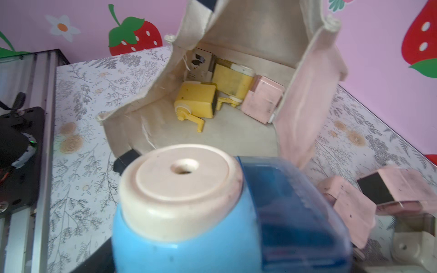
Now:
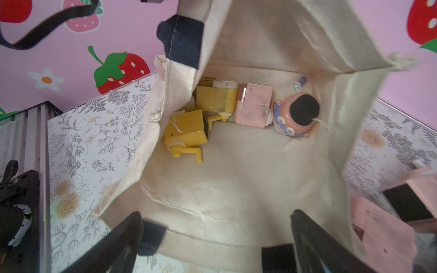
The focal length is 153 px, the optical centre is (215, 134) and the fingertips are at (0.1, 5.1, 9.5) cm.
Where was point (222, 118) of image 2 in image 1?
[231, 102]
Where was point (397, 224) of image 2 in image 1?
[363, 199]
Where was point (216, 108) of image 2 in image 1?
[228, 90]
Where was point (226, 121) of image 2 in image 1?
[234, 106]
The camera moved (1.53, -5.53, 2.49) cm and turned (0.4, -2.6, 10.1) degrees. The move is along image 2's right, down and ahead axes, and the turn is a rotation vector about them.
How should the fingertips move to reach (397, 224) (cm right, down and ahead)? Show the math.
In image 1: (363, 199)
Lens distortion: small
Corrected for the turn = (363, 199) rotated by (-0.4, 2.6, -10.1) degrees = (387, 174)
Parallax in y = 174 - 224 = -50 px
Pixels from centre = 174 - 134 = 40 px
Depth = (focal length * move down - pixels from centre * move ahead) / parallax = (153 * (-5.53) - 40 * 2.49) / (-50) = (-846.09 - 99.6) / (-50) = -945.69 / (-50) = 18.9 cm
Right of the camera ≈ 22.5 cm
Down from the camera ≈ 10.4 cm
From the fingertips = (right, down, depth) - fingertips = (22.5, 10.4, 18.9) - (0.1, 5.1, 9.5) = (22.4, 5.3, 9.4) cm
If I closed now, would that point be between the fingertips? no
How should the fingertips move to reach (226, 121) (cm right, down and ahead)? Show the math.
In image 1: (234, 106)
Lens distortion: small, but non-square pixels can throw off triangulation
Depth ≈ 33.0 cm
Right of the camera ≈ 2.2 cm
Down from the camera ≈ -2.7 cm
From the fingertips = (right, down, depth) - fingertips = (2.2, -2.7, 33.0) - (0.1, 5.1, 9.5) = (2.1, -7.8, 23.5) cm
If I closed now, would that point be between the fingertips? no
